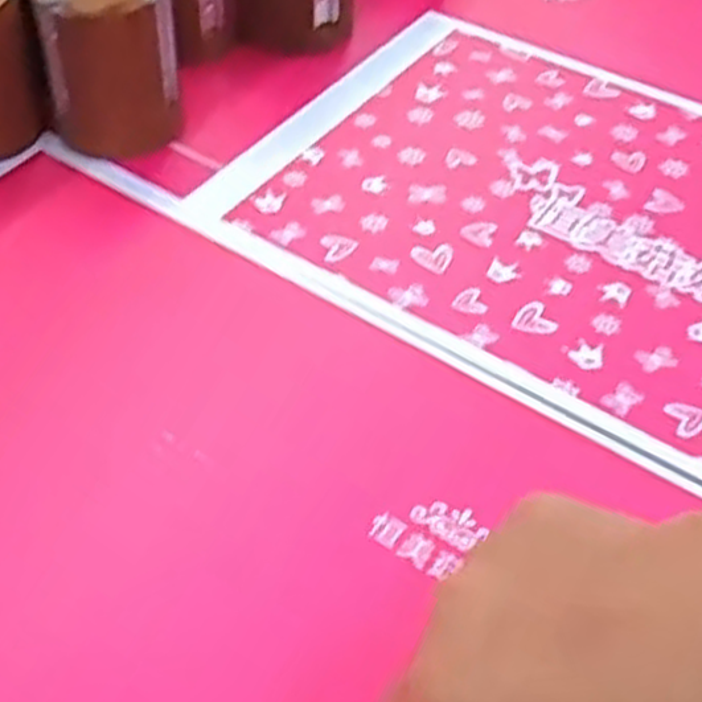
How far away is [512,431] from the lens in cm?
48.6

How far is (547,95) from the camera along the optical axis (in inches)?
25.98

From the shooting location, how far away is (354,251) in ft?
1.84

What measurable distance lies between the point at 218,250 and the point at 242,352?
0.07 m

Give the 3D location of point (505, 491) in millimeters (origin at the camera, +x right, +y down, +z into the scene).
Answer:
(67, 61, 461)

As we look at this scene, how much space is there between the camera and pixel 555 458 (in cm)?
47.9

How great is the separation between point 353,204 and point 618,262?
0.15m

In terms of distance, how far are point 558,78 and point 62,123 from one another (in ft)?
1.06

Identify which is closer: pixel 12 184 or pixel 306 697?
pixel 306 697

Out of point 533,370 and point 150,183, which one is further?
point 150,183

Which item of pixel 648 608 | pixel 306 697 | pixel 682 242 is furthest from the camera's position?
pixel 682 242

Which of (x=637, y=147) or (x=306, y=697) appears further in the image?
(x=637, y=147)

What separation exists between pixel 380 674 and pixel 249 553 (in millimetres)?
71

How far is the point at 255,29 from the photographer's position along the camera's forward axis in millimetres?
699

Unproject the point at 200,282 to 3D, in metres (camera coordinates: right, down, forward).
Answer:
(-0.081, -0.037, 0.543)

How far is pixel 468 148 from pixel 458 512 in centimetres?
26.0

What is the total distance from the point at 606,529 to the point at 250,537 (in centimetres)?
18.2

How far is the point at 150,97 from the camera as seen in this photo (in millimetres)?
592

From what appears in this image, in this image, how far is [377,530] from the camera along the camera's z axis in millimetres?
445

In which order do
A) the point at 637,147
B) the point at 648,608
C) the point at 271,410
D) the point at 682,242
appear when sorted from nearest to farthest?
the point at 648,608 < the point at 271,410 < the point at 682,242 < the point at 637,147

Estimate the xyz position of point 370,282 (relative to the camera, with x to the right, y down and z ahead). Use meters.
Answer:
(0.010, -0.037, 0.543)

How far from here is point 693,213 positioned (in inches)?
23.25

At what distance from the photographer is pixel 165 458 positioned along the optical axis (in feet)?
1.52
